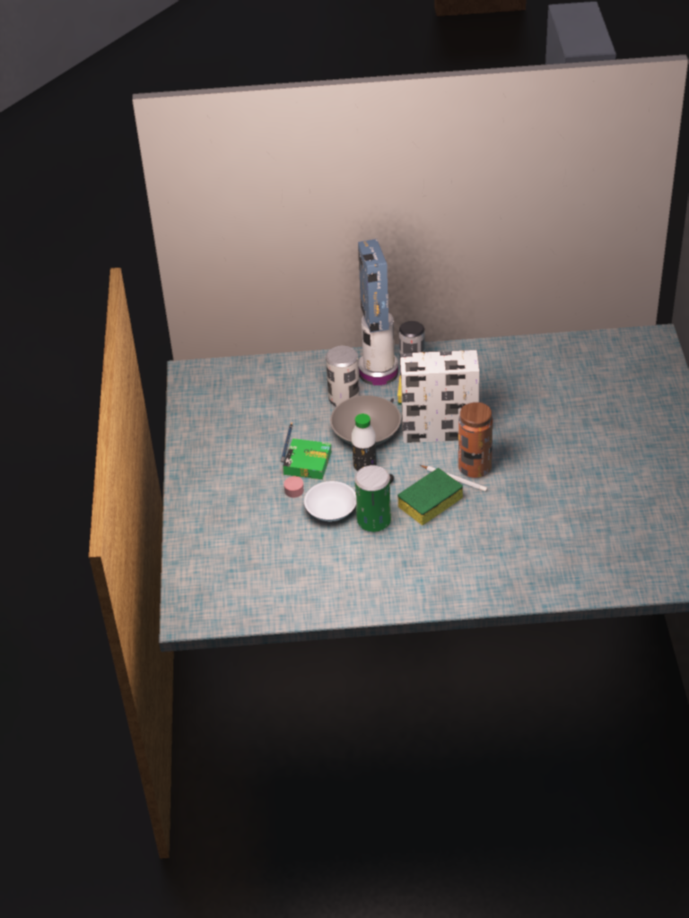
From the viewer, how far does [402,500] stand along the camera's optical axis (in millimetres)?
3021

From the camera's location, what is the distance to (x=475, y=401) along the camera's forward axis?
3100 millimetres

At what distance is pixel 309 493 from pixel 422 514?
22.8cm

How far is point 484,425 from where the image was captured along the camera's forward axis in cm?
299.8

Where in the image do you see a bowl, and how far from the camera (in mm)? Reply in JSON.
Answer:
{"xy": [330, 500], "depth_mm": 3063}

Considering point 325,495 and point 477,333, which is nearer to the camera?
point 325,495

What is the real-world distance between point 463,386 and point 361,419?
8.45 inches

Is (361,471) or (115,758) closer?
(361,471)

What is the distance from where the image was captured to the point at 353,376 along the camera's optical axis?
3206 mm

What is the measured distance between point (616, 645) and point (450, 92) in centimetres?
134.1

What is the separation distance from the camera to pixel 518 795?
3.382 meters

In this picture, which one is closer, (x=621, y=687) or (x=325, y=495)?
(x=325, y=495)

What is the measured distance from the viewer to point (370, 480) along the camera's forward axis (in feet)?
9.621

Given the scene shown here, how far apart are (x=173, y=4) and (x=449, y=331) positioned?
9.461 ft

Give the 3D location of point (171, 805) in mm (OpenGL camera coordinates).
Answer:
(-376, -754, -3403)

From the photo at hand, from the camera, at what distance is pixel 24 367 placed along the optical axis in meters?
4.484

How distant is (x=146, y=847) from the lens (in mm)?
3330

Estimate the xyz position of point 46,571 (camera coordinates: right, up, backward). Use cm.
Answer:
(-74.6, -28.2, -391.2)

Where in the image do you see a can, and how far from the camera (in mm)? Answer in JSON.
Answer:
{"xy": [342, 374], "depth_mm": 3189}
